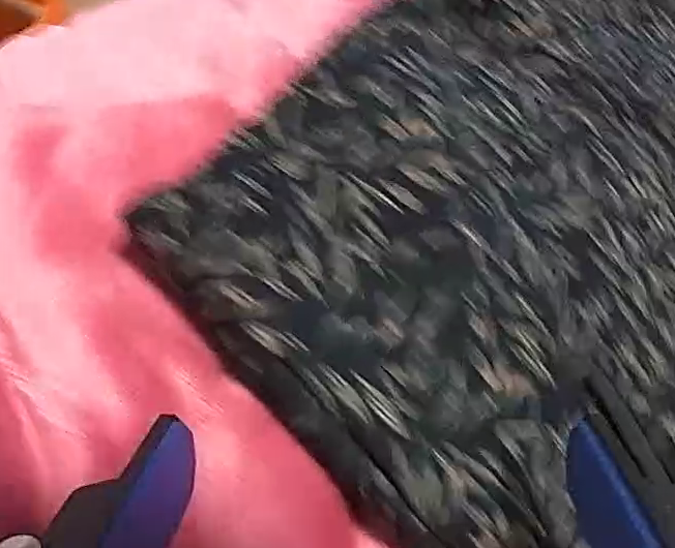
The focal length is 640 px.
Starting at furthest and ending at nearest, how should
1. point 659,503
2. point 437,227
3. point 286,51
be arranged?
point 286,51, point 437,227, point 659,503

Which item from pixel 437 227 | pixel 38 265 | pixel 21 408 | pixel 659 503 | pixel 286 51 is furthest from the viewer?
pixel 286 51

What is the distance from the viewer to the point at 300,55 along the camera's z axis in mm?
208

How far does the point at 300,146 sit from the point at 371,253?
1.34 inches

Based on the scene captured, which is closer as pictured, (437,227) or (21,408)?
(21,408)

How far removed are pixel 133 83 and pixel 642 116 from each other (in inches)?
7.16

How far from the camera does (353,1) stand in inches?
9.58

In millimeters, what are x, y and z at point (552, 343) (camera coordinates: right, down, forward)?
(50, 16, 142)

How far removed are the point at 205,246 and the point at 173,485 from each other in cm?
5.2

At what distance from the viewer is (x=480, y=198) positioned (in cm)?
16.3

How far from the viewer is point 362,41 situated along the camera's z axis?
0.593 feet

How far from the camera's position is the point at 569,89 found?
0.214 metres

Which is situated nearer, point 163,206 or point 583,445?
point 583,445

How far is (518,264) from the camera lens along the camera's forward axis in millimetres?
154

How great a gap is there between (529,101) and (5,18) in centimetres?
84.4

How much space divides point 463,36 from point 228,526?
17.3 centimetres

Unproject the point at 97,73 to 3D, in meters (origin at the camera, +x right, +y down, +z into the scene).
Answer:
(-0.072, -0.059, 0.174)

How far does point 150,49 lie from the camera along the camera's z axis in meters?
0.189

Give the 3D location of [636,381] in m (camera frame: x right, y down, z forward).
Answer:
(0.073, 0.027, 0.144)

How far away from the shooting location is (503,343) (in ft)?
0.452

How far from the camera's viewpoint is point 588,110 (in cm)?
21.1

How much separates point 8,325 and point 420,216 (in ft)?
0.312

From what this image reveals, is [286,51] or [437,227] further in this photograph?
[286,51]
